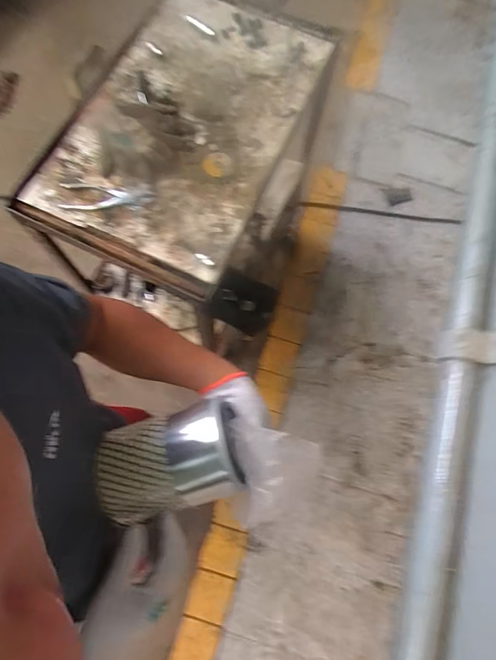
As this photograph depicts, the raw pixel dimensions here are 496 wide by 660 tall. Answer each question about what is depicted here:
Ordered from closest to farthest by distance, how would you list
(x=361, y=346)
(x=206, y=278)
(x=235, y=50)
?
(x=206, y=278), (x=235, y=50), (x=361, y=346)

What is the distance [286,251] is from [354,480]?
1022mm

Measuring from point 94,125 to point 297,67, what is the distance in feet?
1.71

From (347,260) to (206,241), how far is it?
108.6 centimetres

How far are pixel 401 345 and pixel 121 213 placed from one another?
4.212 feet

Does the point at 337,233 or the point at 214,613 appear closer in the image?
the point at 214,613

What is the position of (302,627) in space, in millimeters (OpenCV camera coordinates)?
(192, 1048, 1346)

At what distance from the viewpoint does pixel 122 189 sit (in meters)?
0.84

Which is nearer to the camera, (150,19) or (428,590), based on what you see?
(428,590)

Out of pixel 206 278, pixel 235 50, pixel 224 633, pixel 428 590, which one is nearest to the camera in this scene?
pixel 428 590

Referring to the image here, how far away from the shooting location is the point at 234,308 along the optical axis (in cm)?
115.4

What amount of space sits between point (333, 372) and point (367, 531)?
2.014 ft

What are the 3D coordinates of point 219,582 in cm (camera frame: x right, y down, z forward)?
(-10.0, 90.5, 136.6)

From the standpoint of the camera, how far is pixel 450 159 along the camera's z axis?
1.84m

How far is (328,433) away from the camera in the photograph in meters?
1.54

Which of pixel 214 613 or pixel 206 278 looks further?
pixel 214 613

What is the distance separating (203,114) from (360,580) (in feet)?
5.25

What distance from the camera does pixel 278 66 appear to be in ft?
3.15

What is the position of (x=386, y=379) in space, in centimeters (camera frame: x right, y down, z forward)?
(58.6, 20.9, 161.1)

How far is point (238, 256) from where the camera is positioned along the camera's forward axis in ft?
4.05

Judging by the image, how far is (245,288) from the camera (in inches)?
45.24

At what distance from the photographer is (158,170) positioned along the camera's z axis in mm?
863

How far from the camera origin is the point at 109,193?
32.97 inches
